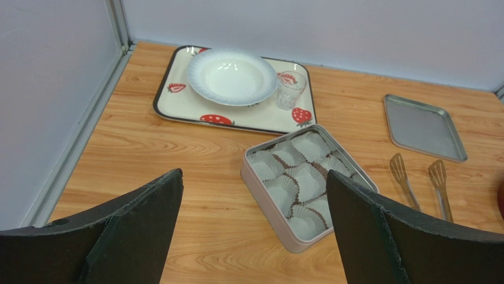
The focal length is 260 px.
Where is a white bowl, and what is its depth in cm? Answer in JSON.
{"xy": [231, 75], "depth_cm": 62.2}
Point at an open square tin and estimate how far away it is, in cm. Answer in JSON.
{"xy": [266, 204], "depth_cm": 41.5}
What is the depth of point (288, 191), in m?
0.439
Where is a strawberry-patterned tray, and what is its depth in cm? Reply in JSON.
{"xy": [183, 103], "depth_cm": 55.8}
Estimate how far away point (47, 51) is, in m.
0.422
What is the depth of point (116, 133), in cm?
48.7
